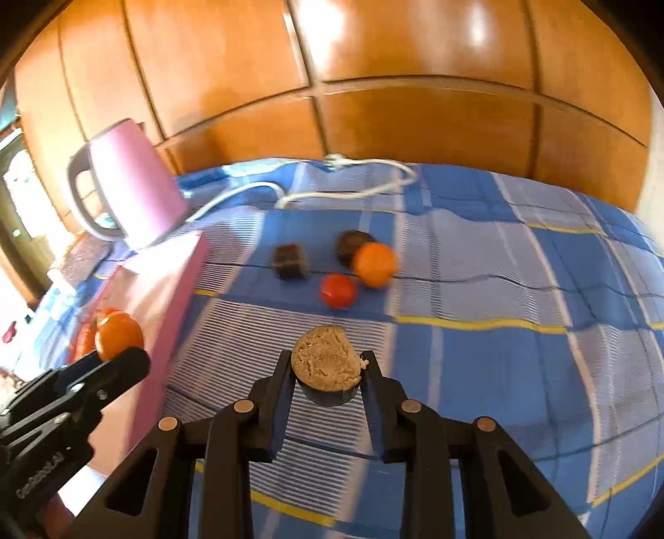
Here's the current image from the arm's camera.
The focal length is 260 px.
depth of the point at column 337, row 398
Roughly 9.8 centimeters
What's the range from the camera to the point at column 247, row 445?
Roughly 6.3 centimeters
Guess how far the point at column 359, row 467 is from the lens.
Roughly 12.0 centimeters
